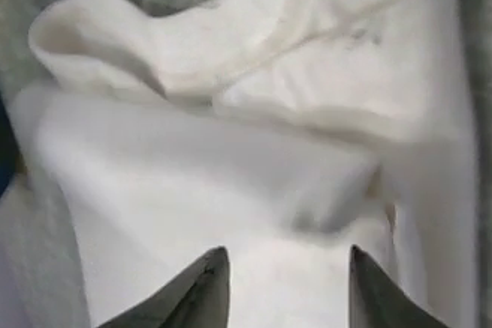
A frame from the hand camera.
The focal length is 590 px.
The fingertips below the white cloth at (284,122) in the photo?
Yes.

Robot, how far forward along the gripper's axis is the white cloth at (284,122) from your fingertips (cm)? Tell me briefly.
About 5.5 cm, forward only.

